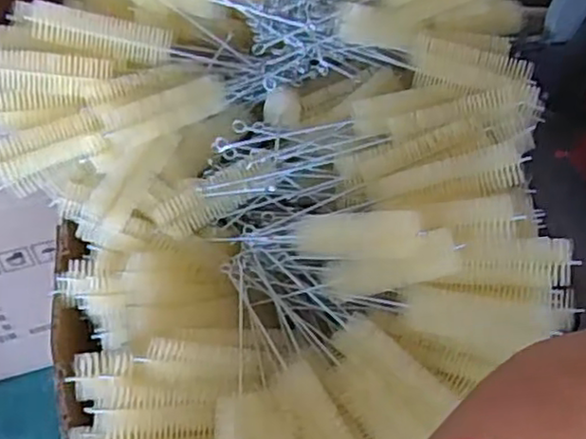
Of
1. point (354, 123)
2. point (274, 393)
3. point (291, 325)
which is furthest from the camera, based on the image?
point (354, 123)

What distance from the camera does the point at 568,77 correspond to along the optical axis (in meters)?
0.70

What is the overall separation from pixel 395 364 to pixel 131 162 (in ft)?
0.98

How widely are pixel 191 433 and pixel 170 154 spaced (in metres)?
0.27

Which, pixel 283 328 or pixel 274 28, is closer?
pixel 283 328

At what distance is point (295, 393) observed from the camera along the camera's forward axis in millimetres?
510

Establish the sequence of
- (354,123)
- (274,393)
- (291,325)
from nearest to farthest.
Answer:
(274,393) → (291,325) → (354,123)

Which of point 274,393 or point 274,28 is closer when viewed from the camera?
point 274,393

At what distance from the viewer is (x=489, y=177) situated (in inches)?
21.23

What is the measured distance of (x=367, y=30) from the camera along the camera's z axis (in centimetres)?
64.4

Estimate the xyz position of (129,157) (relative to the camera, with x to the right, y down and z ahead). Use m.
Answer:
(-0.140, -0.052, 0.639)

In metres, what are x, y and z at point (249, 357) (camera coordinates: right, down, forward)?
(-0.032, 0.108, 0.539)

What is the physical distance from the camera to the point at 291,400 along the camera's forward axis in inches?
19.91

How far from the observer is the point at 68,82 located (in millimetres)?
658

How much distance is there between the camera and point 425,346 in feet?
1.69

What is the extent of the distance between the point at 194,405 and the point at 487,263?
0.24m

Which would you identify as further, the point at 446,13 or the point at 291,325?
the point at 446,13

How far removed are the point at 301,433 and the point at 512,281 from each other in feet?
0.62

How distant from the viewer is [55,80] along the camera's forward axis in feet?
2.16

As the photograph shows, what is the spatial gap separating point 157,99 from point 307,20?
0.15m

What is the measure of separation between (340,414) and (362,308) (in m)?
0.09

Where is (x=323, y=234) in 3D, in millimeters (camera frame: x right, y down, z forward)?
(26, 13, 571)

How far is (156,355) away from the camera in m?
0.51
